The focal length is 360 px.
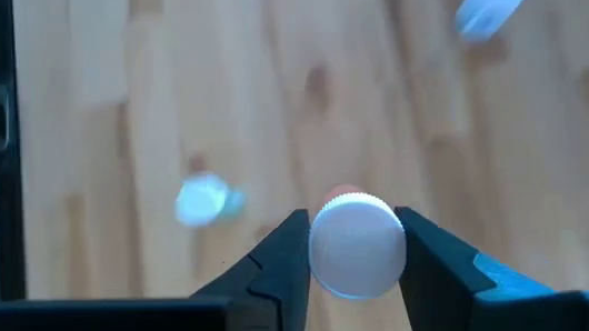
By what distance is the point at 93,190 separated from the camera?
0.969ft

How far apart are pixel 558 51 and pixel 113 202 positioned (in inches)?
14.36

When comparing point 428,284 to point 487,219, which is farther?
point 487,219

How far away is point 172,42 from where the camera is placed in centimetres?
30.4

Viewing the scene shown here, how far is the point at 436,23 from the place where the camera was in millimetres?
276

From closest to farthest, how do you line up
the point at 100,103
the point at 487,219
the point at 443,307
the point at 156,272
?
the point at 443,307, the point at 487,219, the point at 156,272, the point at 100,103

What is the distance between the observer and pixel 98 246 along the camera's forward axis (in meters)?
0.289

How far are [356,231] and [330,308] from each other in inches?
7.53

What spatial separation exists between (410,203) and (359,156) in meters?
0.052

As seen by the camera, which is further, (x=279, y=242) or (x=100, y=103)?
(x=100, y=103)

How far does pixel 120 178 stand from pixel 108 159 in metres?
0.019

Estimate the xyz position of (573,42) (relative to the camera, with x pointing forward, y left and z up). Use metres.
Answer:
(0.260, -0.216, 0.095)

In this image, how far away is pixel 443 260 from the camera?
0.228 ft

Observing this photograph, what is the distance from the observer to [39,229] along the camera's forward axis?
11.69 inches

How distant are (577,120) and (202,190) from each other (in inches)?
10.76

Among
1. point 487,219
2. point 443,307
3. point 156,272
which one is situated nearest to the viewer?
point 443,307

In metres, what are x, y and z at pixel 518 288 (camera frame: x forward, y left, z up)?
(0.059, -0.038, -0.021)

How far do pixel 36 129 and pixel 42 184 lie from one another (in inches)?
1.85

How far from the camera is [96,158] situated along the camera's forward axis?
298mm

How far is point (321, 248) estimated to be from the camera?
0.091 m

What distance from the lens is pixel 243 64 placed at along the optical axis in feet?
0.960

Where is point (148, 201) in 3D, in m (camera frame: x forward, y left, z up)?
(0.288, 0.113, -0.028)

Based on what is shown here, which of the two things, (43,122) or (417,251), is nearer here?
(417,251)
